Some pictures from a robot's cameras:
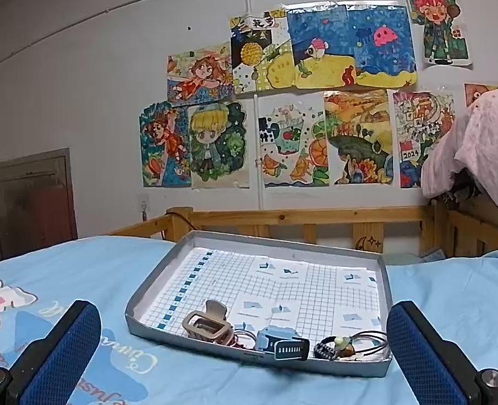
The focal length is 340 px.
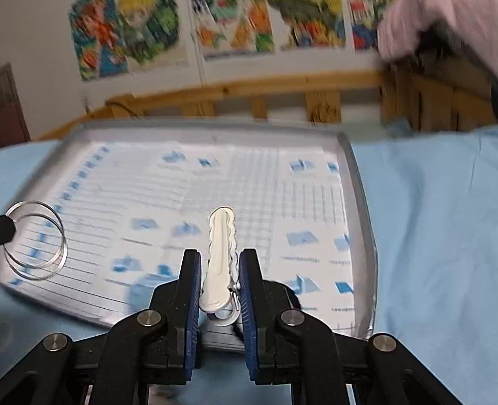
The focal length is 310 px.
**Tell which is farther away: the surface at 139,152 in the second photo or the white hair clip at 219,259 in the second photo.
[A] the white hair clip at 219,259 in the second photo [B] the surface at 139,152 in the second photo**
B

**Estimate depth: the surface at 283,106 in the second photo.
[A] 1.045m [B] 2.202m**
A

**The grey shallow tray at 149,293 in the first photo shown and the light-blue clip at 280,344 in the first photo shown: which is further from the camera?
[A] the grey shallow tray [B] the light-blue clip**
A

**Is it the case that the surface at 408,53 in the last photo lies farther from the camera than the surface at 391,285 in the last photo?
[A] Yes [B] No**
A

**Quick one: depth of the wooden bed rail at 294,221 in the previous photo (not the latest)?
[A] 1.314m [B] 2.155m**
A

